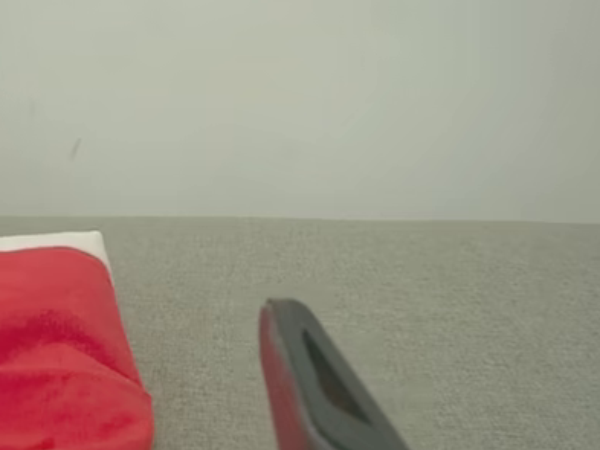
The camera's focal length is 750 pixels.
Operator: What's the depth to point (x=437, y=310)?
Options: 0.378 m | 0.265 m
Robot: 0.378 m
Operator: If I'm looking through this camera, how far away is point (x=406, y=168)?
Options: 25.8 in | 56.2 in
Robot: 25.8 in
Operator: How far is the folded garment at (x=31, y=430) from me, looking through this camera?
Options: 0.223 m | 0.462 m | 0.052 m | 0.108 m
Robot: 0.223 m
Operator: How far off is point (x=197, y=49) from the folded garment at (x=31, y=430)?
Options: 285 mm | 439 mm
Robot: 439 mm
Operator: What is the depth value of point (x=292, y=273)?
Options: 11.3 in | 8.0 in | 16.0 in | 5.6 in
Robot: 16.0 in
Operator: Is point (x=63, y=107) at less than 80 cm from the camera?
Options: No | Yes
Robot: Yes
